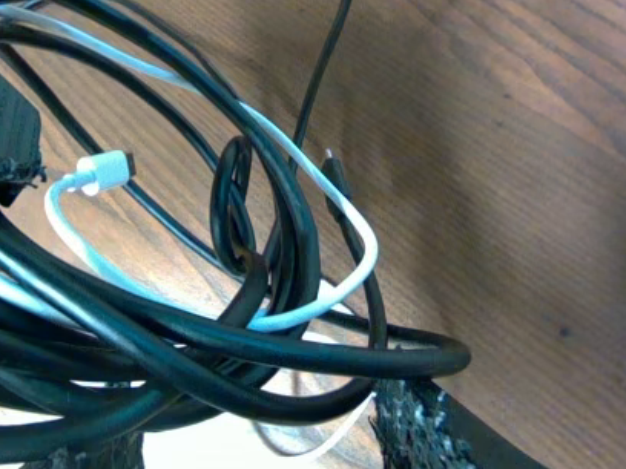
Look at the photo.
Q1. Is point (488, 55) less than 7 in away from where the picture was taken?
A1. no

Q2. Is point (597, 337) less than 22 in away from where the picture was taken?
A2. yes

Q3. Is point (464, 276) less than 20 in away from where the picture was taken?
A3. yes

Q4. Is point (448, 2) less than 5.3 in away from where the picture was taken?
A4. no

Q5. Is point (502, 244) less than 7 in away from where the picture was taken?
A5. no

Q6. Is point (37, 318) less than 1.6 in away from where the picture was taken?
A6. no

